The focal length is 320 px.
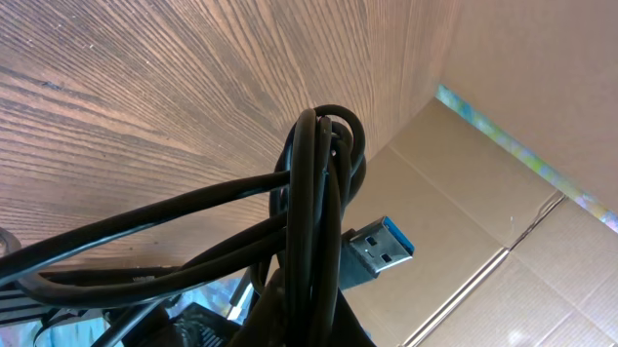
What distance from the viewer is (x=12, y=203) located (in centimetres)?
26.1

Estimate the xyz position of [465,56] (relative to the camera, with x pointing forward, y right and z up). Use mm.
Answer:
(741, 367, 277)

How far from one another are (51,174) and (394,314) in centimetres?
84.3

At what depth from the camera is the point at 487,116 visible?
2.829 ft

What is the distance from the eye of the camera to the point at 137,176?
0.34 metres

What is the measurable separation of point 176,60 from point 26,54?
101 mm

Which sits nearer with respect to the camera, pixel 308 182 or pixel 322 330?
pixel 322 330

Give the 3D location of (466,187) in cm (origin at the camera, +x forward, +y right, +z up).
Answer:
(89.5, 44.5, -4.0)

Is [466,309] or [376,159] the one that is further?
[376,159]

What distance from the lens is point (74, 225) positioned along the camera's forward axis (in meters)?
0.33

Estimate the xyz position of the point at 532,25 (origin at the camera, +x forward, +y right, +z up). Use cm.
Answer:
(54.7, 39.0, 25.8)

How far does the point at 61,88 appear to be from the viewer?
0.741 ft

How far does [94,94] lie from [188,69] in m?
0.08

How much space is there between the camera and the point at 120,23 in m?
0.22

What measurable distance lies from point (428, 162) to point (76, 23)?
2.930ft

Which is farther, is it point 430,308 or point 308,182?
point 430,308

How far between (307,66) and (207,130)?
15.3 cm

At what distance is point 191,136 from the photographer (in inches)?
14.00

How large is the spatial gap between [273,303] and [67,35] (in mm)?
236

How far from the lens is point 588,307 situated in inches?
30.04

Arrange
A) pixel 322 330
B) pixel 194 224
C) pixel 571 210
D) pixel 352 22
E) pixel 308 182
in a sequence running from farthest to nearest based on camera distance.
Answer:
pixel 571 210
pixel 194 224
pixel 352 22
pixel 308 182
pixel 322 330

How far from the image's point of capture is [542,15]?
519mm

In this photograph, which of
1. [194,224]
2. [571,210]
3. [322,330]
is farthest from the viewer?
[571,210]
